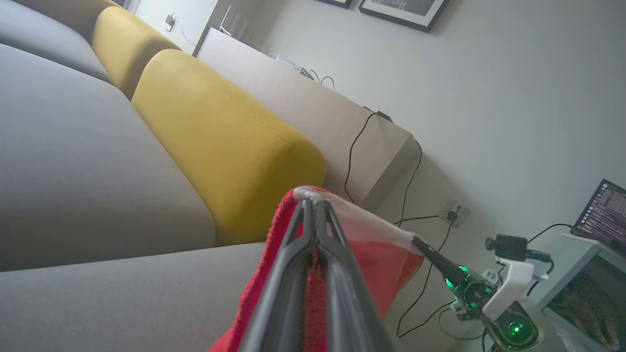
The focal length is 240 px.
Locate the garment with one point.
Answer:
(371, 250)

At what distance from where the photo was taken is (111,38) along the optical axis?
1552 mm

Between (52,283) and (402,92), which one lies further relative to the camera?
(402,92)

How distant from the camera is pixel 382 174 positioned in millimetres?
871

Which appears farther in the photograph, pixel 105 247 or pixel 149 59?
pixel 149 59

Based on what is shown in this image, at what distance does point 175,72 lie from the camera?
1.104 metres

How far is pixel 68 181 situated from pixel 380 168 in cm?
85.9

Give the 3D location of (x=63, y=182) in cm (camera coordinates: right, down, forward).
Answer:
(-52.2, -0.7, 47.3)

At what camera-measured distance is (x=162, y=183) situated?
691mm

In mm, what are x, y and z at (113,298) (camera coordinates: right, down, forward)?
(-289, 164, 331)

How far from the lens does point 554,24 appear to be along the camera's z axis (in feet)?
2.792

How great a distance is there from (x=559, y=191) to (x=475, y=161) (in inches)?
11.26

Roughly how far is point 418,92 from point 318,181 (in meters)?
0.647

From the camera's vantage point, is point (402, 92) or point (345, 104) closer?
point (345, 104)

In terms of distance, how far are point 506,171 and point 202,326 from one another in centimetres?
108.0

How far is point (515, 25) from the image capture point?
921 millimetres

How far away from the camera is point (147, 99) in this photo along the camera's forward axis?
1.178 meters

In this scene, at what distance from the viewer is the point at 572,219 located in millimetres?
772
